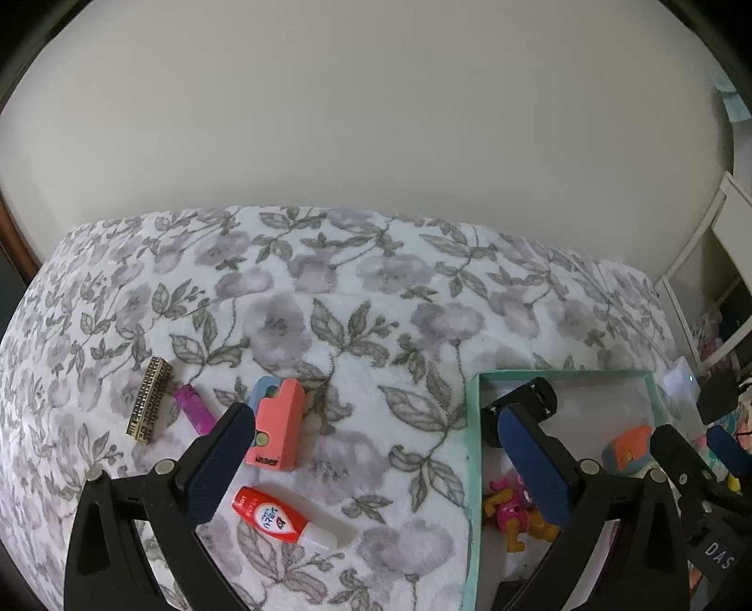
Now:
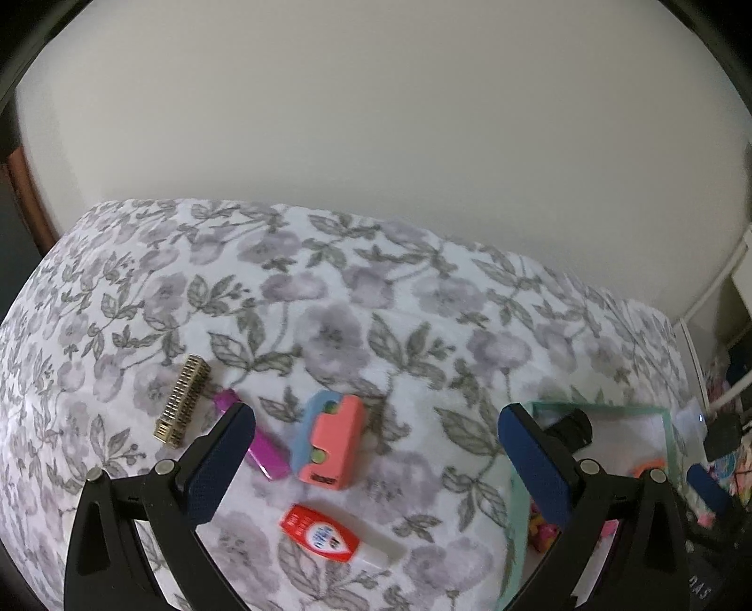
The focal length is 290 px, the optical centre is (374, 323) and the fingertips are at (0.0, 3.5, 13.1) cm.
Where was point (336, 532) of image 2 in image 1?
[282, 513]
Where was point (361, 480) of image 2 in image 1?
[307, 462]
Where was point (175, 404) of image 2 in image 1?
[142, 403]
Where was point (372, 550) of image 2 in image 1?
[320, 530]
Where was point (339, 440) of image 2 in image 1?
[279, 422]
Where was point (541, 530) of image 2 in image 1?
[500, 511]
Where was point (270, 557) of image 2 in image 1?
[230, 541]
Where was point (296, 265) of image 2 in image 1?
[246, 262]
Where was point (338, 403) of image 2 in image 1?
[278, 386]
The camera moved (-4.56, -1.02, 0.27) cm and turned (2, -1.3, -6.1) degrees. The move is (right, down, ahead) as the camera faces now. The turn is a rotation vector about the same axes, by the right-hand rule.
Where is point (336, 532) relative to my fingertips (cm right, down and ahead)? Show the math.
In image 1: (282, 513)
Lens distortion: too large to triangulate
Depth ≈ 14.6 cm
Right of the camera ≈ -2.4 cm
Down from the camera ≈ 13.2 cm
Offset = (right, down, depth) - fingertips = (-2.4, 13.2, 14.6) - (0.0, 3.5, 13.1) = (-2.4, 9.7, 1.5) cm
Is that point where the fingertips would close? no
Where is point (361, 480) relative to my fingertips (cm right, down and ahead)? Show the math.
In image 1: (307, 462)
Lens distortion: too large to triangulate
Depth ≈ 18.3 cm
Right of the camera ≈ -0.9 cm
Down from the camera ≈ 11.1 cm
Offset = (right, down, depth) - fingertips = (-0.9, 11.1, 18.3) - (0.0, 3.5, 13.1) = (-0.9, 7.6, 5.2) cm
Is that point where the fingertips would close? no
